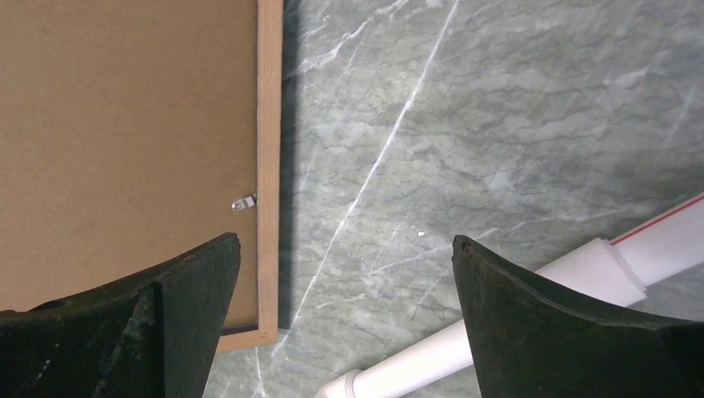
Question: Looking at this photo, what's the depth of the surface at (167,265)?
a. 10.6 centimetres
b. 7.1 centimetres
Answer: a.

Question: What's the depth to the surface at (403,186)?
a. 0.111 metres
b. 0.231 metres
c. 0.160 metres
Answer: b.

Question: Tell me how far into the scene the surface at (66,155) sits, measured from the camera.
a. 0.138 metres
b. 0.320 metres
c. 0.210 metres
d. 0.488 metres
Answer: c.

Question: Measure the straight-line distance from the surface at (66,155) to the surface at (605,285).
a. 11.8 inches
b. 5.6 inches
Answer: a.

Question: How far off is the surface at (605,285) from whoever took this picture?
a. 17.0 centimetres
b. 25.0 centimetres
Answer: a.

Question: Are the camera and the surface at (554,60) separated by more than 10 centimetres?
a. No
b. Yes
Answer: b.

